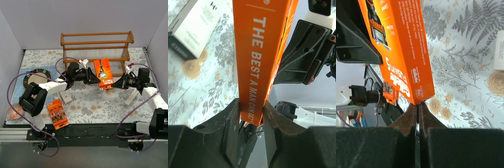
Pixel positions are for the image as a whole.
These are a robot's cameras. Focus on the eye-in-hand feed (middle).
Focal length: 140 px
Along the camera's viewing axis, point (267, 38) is 6.9 centimetres out.
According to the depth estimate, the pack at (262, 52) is 7.7 centimetres from the camera.
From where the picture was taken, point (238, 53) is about 8.3 centimetres away.
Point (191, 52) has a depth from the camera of 23.3 centimetres.
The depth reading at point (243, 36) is 7.2 centimetres.
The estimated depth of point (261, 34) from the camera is 6.8 centimetres.
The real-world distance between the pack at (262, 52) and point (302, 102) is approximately 80.0 centimetres.
